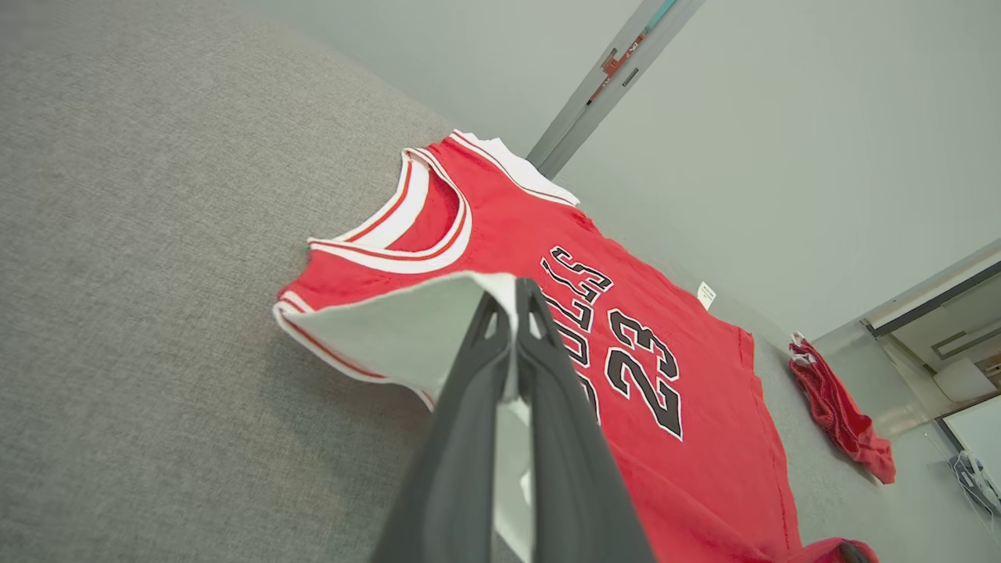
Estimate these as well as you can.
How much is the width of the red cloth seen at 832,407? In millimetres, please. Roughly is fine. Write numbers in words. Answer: Fifty millimetres
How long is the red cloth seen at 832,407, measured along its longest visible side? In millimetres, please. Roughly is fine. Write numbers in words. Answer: One hundred ninety-three millimetres
